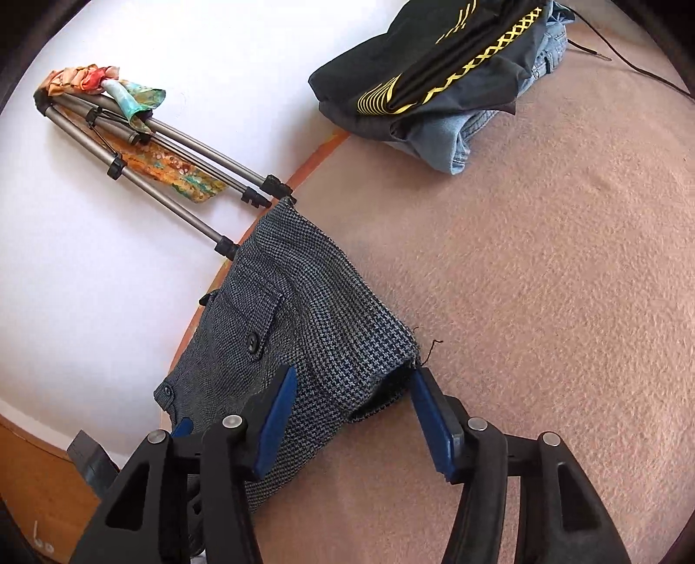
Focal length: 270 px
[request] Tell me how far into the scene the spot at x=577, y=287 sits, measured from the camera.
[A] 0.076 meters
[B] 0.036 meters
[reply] A
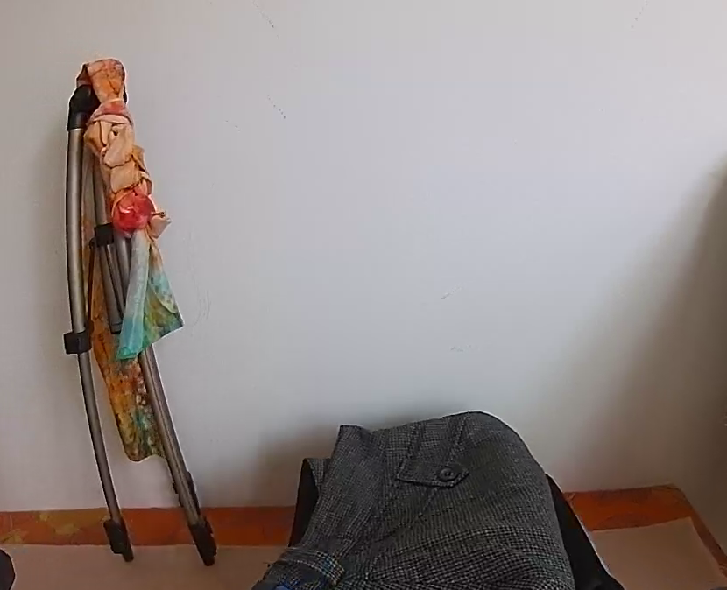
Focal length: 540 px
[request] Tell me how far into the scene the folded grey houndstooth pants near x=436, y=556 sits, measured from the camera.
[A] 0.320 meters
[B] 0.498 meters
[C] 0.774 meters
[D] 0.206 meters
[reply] A
